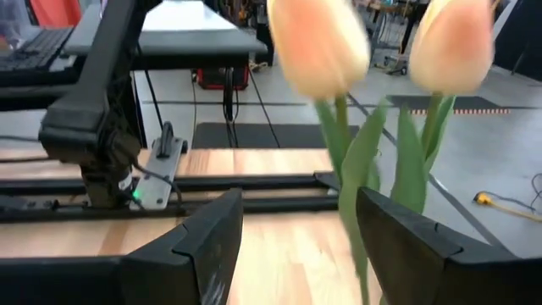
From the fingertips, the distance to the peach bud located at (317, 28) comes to 63 mm.
